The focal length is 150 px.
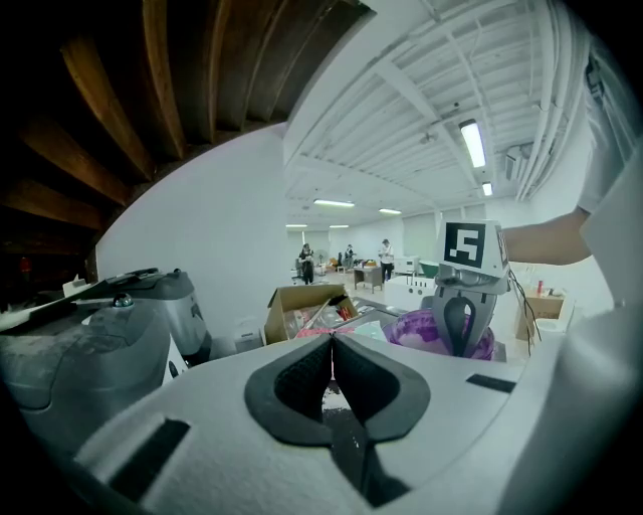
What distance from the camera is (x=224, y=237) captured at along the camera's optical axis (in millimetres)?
1066

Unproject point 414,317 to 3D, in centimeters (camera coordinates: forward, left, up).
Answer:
(26.8, -17.5, -12.0)

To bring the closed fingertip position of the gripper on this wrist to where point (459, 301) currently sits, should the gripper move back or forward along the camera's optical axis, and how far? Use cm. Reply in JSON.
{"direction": "forward", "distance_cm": 5.6}

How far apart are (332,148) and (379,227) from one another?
451.9 cm

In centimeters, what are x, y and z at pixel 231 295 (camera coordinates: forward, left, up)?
(110.7, 77.4, -30.9)

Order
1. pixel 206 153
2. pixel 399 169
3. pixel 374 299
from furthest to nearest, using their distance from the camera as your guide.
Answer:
pixel 374 299 > pixel 399 169 > pixel 206 153

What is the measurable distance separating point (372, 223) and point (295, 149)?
4987 millimetres

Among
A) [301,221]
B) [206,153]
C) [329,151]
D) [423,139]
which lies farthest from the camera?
[301,221]

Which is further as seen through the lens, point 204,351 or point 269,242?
point 269,242

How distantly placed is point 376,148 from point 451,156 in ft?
4.357

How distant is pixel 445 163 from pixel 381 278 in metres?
3.317

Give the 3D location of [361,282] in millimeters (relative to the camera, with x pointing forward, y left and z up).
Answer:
(4741, -1105, -787)

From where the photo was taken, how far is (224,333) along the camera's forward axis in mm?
1059

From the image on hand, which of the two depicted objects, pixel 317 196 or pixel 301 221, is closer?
pixel 317 196

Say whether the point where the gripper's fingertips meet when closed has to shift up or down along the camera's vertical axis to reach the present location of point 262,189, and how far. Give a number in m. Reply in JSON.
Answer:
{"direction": "up", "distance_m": 0.666}

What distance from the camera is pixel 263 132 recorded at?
3.918 feet

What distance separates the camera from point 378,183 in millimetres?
3129

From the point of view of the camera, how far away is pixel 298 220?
5376mm

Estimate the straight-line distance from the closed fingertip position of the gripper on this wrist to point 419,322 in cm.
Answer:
24.4

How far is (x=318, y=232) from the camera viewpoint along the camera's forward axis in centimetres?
616.9

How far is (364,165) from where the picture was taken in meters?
2.467

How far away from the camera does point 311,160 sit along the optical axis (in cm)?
215.8

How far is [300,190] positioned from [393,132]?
2.382 metres

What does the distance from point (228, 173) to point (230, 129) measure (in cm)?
41.3

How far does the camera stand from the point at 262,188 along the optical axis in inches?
49.12

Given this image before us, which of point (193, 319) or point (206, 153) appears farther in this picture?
point (206, 153)

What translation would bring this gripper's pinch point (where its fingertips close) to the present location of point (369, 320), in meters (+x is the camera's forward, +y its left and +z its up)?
(0.478, -0.168, -0.206)
